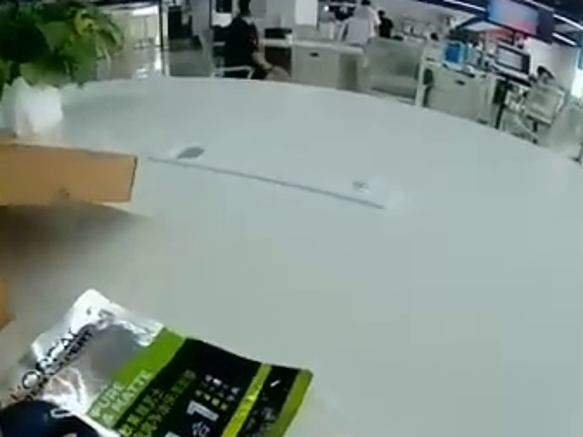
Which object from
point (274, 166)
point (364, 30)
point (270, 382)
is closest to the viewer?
point (270, 382)

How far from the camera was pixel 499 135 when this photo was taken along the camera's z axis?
73.9cm

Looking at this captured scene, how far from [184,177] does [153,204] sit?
6.7 cm

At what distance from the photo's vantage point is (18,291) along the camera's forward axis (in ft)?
0.71

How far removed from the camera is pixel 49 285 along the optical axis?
0.23m

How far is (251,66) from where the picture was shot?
2644mm

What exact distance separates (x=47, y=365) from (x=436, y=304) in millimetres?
256

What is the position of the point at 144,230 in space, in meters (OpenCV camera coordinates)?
(-0.124, 0.007, 0.293)

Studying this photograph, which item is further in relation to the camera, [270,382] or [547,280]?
[547,280]

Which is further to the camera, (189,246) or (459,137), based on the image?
(459,137)

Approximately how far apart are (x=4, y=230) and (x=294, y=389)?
1.085 ft

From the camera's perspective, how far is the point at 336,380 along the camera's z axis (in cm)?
17.8

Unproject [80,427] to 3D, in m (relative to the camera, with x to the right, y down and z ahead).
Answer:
(-0.103, 0.098, 0.133)

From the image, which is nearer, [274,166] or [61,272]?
[61,272]

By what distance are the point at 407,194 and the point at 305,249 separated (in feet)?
0.54

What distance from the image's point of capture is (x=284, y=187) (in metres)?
0.37

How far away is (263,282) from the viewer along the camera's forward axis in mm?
244

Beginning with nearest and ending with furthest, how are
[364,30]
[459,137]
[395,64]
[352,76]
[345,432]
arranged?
1. [345,432]
2. [459,137]
3. [395,64]
4. [352,76]
5. [364,30]

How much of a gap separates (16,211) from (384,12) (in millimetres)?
6492

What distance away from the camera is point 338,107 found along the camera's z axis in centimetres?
72.7

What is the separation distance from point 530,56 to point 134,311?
3433mm

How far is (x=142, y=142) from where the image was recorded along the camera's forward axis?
1.636 ft

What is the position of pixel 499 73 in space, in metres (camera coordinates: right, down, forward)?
(1.811, -1.357, 2.663)
